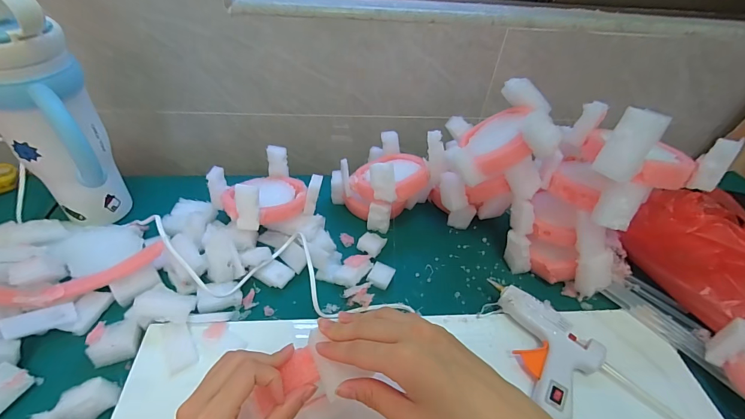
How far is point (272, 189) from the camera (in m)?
0.457
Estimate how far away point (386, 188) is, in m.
0.487
